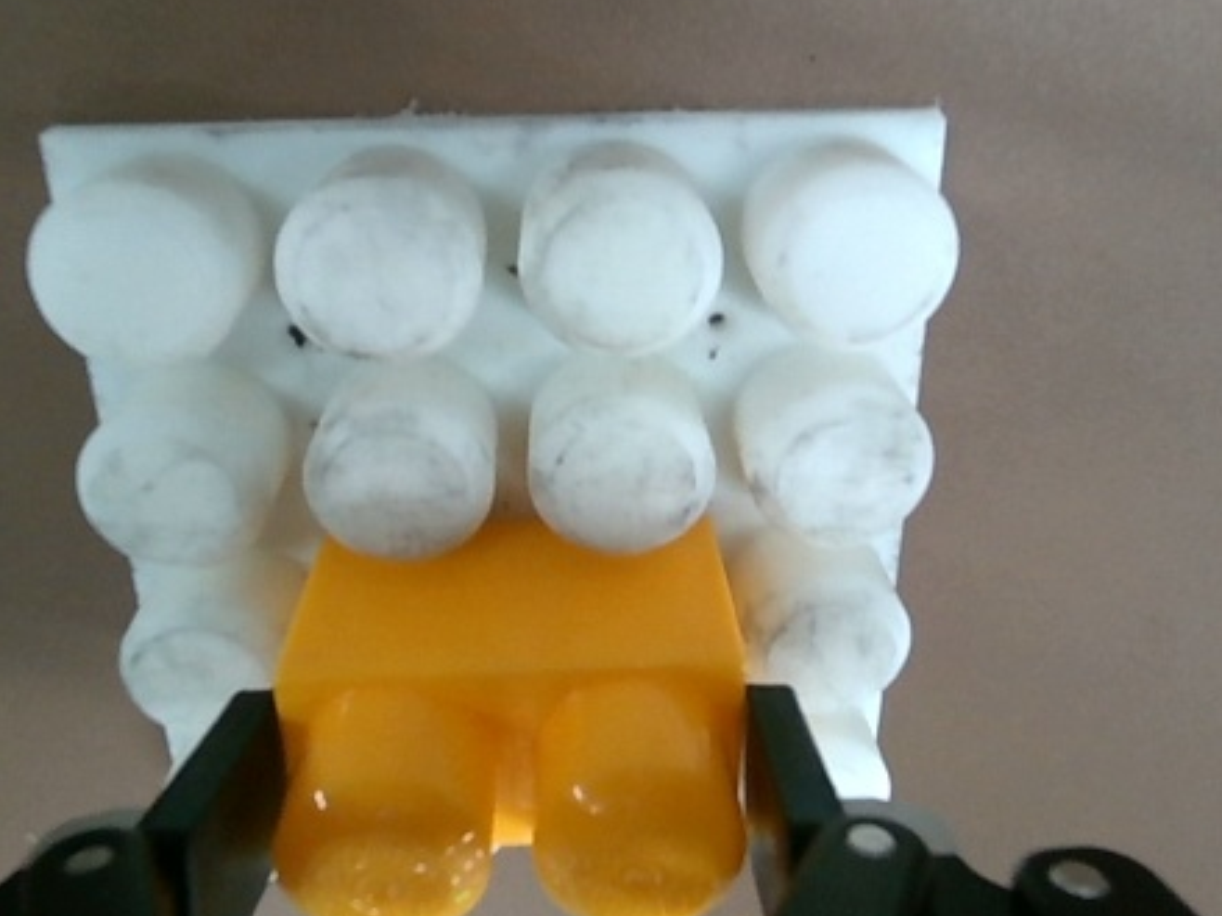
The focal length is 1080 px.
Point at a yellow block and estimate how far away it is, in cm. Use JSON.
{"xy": [513, 716], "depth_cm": 14.3}
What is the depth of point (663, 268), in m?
0.142
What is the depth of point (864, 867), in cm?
10.7
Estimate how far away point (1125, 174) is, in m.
0.167
